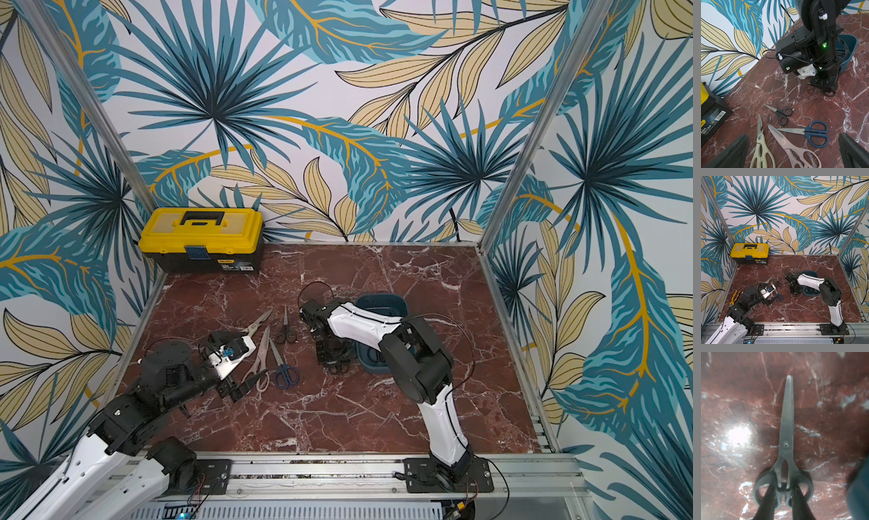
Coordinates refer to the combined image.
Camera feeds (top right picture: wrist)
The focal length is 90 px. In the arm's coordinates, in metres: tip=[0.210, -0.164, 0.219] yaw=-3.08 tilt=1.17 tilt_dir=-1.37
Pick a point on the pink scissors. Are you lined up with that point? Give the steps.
Pink scissors: at (788, 143)
Spot straight below the gripper: (817, 154)
Error right in the image ≈ -0.083 m
Error up in the image ≈ 0.024 m
Image right, in the arm's axes = (cos(yaw), sin(yaw)) = (cos(-3.08), sin(-3.08)) = (-0.998, -0.062)
Image up, in the arm's axes = (-sin(yaw), cos(yaw)) = (0.062, -0.998)
Move = error right * image right + error up * image up = -0.083 * (-0.998, -0.062) + 0.024 * (0.062, -0.998) = (0.084, -0.019) m
Target = tip + move = (0.210, -0.164) + (0.084, -0.019) = (0.294, -0.183) m
Distance to move = sqrt(0.084^2 + (-0.019)^2) = 0.086 m
Lined up (within 0.02 m)? 0.086 >= 0.02, so no
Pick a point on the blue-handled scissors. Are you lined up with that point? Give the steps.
Blue-handled scissors: at (813, 133)
Spot straight below the gripper: (817, 154)
Error right in the image ≈ -0.003 m
Error up in the image ≈ 0.044 m
Image right, in the arm's axes = (cos(yaw), sin(yaw)) = (cos(-3.08), sin(-3.08)) = (-0.998, -0.062)
Image up, in the arm's axes = (-sin(yaw), cos(yaw)) = (0.062, -0.998)
Move = error right * image right + error up * image up = -0.003 * (-0.998, -0.062) + 0.044 * (0.062, -0.998) = (0.006, -0.044) m
Target = tip + move = (0.210, -0.164) + (0.006, -0.044) = (0.216, -0.208) m
Distance to move = sqrt(0.006^2 + (-0.044)^2) = 0.044 m
Lined up (within 0.02 m)? 0.044 >= 0.02, so no
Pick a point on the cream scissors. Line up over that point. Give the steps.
Cream scissors: at (760, 145)
Spot straight below the gripper: (817, 154)
Error right in the image ≈ -0.183 m
Error up in the image ≈ 0.025 m
Image right, in the arm's axes = (cos(yaw), sin(yaw)) = (cos(-3.08), sin(-3.08)) = (-0.998, -0.062)
Image up, in the arm's axes = (-sin(yaw), cos(yaw)) = (0.062, -0.998)
Move = error right * image right + error up * image up = -0.183 * (-0.998, -0.062) + 0.025 * (0.062, -0.998) = (0.184, -0.014) m
Target = tip + move = (0.210, -0.164) + (0.184, -0.014) = (0.394, -0.178) m
Distance to move = sqrt(0.184^2 + (-0.014)^2) = 0.185 m
Lined up already (within 0.02 m)? 0.185 >= 0.02, so no
